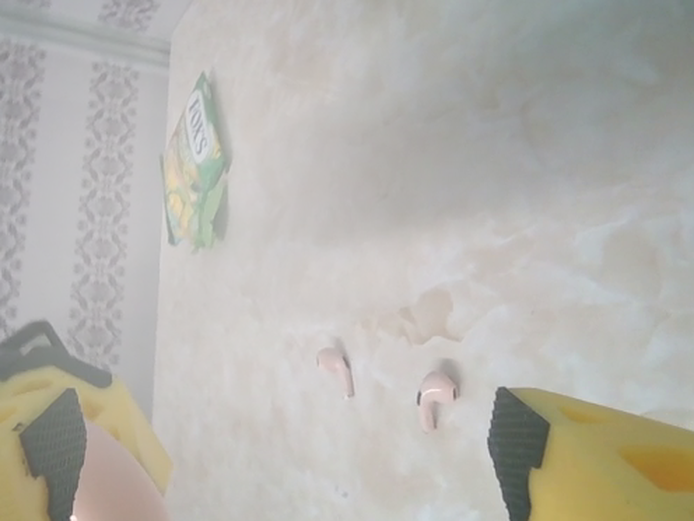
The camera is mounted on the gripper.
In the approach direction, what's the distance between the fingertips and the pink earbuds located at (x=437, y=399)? 124 millimetres
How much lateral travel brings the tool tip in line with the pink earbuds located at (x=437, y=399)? Right by 71 millimetres
